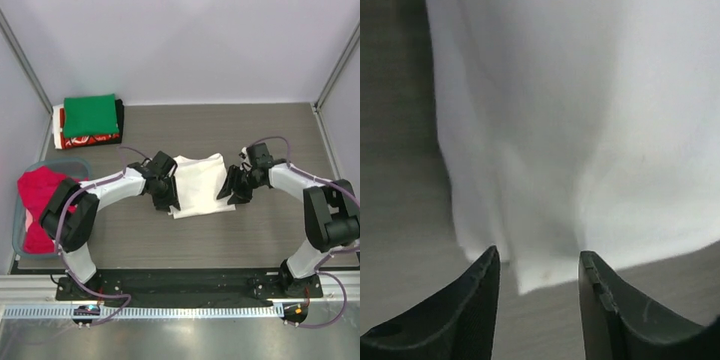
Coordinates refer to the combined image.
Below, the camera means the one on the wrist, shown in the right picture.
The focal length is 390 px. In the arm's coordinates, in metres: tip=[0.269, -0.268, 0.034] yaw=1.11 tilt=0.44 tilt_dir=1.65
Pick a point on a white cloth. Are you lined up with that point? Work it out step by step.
White cloth: at (649, 117)
Going straight down, the gripper lands at: (526, 228)
Offset right in the picture ≈ 0.048 m
Offset up in the picture ≈ 0.044 m
Picture right, in the arm's axes = (cos(yaw), sin(yaw)) = (cos(1.11), sin(1.11)) = (0.445, 0.896)
Picture up, in the arm's axes = (-sin(yaw), cos(yaw)) = (-0.896, 0.445)
Move = offset right * picture right + offset up * picture up = 0.048 * (0.445, 0.896) + 0.044 * (-0.896, 0.445) = (-0.018, 0.063) m
New position = tip + move = (0.269, -0.268) + (-0.018, 0.063) = (0.251, -0.205) m
Length of the move = sqrt((-0.018)^2 + 0.063^2) = 0.066 m
Lined up (within 0.02 m)? 0.066 >= 0.02, so no
